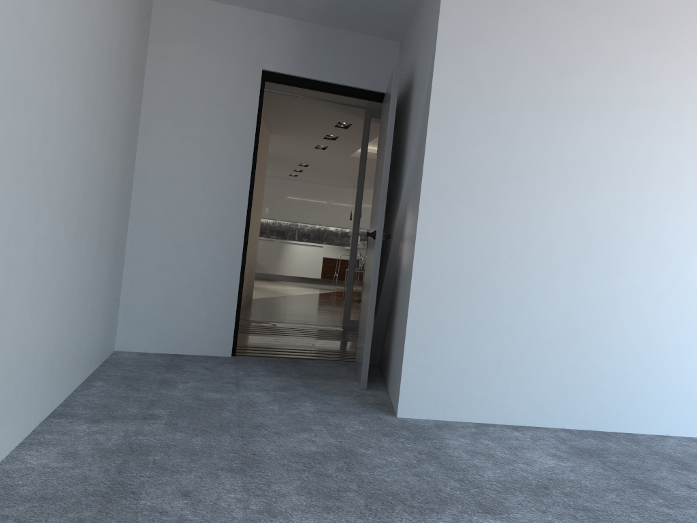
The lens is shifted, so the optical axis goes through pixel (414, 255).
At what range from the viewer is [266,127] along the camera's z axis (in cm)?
851

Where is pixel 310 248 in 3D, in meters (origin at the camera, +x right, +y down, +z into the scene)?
(-2.54, -0.16, 14.69)

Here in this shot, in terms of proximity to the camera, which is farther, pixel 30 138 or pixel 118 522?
pixel 30 138

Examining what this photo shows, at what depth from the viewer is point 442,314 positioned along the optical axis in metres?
3.18

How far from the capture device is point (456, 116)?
125 inches

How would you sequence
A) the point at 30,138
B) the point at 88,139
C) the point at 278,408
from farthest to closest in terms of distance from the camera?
1. the point at 278,408
2. the point at 88,139
3. the point at 30,138

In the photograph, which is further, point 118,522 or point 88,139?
point 88,139

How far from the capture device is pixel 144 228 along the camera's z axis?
13.5ft

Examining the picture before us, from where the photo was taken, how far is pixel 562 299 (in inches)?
129

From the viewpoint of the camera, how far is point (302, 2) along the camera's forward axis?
4.09 metres

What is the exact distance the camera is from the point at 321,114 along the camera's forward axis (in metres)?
7.35

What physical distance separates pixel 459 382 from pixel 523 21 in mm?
1971

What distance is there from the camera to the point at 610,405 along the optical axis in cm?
332

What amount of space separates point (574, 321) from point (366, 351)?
4.17 ft

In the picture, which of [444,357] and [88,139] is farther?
[444,357]

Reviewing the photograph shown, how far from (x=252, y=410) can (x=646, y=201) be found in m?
2.39

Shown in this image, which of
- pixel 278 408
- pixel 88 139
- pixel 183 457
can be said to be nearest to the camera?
pixel 183 457

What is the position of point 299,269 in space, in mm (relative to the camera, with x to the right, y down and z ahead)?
(-2815, 337, 14626)

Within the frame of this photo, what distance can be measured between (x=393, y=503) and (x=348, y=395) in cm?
151

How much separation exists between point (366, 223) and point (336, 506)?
5047 mm

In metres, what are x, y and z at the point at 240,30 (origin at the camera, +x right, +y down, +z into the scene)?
(-1.24, -1.61, 4.29)

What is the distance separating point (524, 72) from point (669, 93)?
0.85 meters

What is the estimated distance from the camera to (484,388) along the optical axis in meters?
3.21
